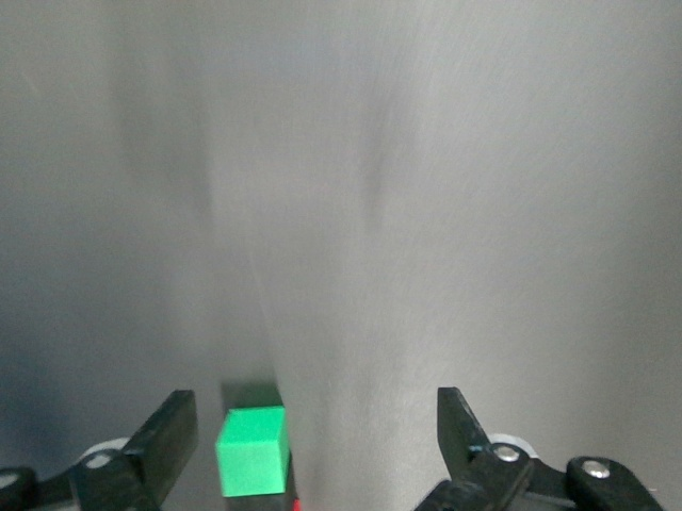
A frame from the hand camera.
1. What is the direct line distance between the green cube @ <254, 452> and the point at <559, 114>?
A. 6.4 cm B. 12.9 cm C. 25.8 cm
C. 25.8 cm
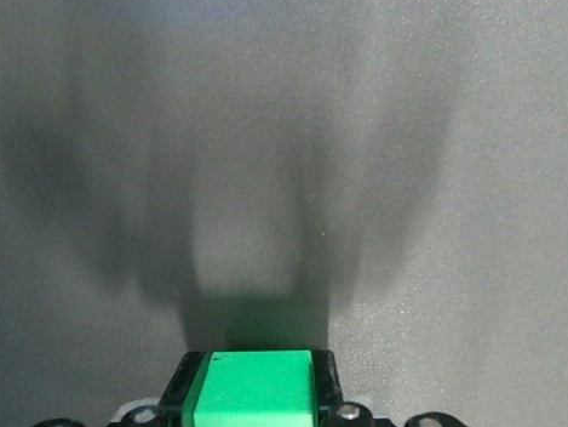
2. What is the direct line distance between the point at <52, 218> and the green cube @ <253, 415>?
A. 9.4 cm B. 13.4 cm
A. 9.4 cm
